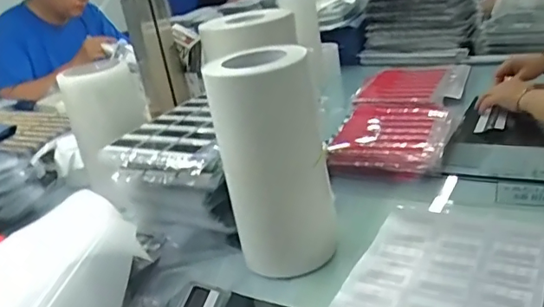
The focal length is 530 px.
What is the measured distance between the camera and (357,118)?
112.2 centimetres

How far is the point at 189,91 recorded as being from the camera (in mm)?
1145

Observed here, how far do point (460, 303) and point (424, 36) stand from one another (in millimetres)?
1711

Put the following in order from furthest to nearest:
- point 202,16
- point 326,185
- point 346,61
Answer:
point 202,16 > point 346,61 > point 326,185

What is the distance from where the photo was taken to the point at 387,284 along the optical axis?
0.594 metres

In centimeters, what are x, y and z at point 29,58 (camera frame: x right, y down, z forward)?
(-83.7, -32.7, 183.7)

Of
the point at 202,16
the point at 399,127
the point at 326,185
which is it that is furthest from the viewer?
the point at 202,16

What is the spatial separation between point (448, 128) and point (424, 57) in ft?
2.773

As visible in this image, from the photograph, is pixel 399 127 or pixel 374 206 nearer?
pixel 374 206

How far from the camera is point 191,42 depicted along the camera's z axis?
1115mm

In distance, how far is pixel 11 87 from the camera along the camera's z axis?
5.984 feet

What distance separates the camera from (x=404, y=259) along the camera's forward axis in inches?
24.95

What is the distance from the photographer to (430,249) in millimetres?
648

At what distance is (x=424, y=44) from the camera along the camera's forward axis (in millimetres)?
2018

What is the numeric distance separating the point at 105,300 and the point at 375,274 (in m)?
0.304

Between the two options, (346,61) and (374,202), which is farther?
(346,61)

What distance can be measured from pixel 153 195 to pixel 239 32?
0.436m

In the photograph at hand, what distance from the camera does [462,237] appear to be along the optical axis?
0.664 metres

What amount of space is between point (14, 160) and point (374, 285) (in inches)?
25.66

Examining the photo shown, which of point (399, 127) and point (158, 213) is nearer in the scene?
point (158, 213)

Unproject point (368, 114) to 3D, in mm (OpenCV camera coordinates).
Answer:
(208, -83, 1147)

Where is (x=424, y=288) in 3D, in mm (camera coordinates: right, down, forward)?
(167, 147, 584)

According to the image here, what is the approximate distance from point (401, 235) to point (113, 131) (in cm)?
50.6
